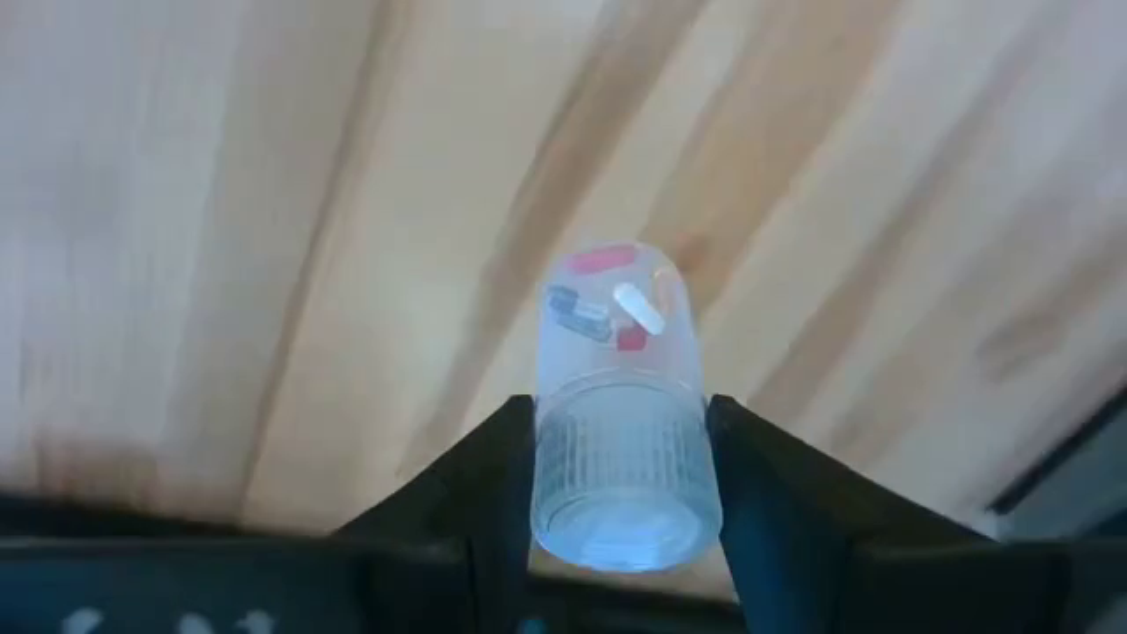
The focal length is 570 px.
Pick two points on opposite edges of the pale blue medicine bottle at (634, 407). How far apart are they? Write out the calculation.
Actual size: about 3.1 cm
Edge pixels: (536, 407), (707, 407)
Apparent size = 707 - 536 = 171 px
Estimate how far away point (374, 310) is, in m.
0.219
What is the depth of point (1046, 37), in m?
0.208
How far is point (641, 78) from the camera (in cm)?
19.3
